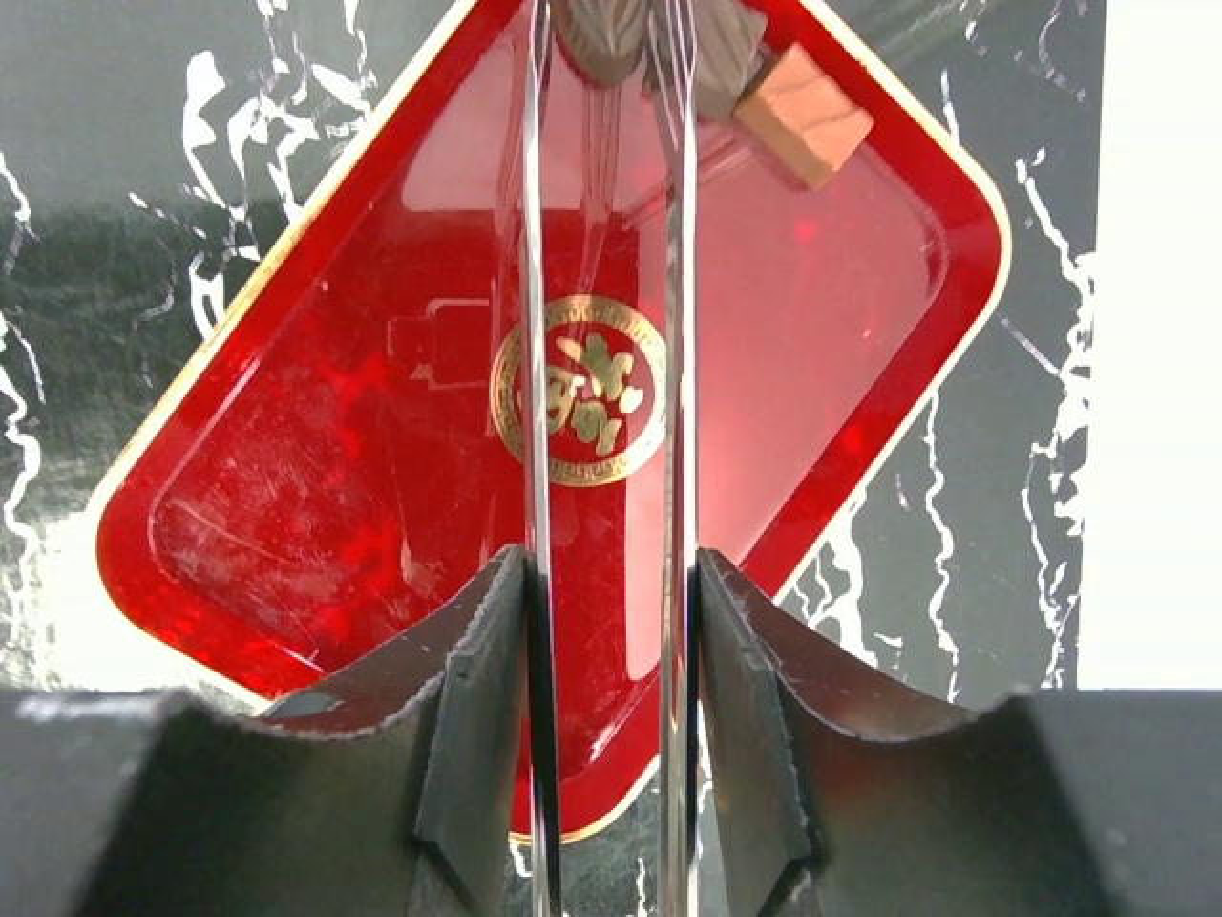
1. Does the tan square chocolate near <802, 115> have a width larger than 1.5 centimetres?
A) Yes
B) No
A)
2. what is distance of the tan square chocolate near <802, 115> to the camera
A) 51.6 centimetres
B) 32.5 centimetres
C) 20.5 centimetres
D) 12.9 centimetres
C)
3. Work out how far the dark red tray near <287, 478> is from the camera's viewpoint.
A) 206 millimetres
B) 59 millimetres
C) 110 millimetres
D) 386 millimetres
A)
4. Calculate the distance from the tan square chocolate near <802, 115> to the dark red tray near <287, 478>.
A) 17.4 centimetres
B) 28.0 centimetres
A)
